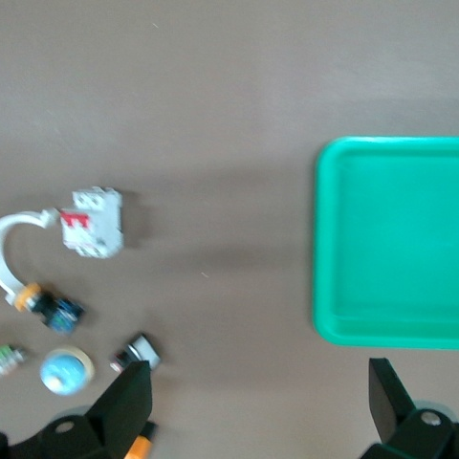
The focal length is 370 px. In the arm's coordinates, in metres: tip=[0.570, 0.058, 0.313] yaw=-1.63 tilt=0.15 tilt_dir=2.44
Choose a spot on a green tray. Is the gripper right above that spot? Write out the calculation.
Green tray: at (450, 239)
Spot straight below the gripper: (296, 219)
Offset right in the image ≈ 0.194 m
Offset up in the image ≈ -0.027 m
Image right, in the arm's axes = (cos(yaw), sin(yaw)) = (cos(-1.63), sin(-1.63)) = (-0.059, -0.998)
Image up, in the arm's axes = (-sin(yaw), cos(yaw)) = (0.998, -0.059)
Move = offset right · image right + offset up · image up = 0.194 · (-0.059, -0.998) + (-0.027) · (0.998, -0.059) = (-0.038, -0.192) m
Goal = tip + move = (0.570, 0.058) + (-0.038, -0.192) = (0.532, -0.134) m
Distance to move = √((-0.038)² + (-0.192)²) = 0.196 m
Lined up (within 0.02 m)? 0.196 ≥ 0.02, so no
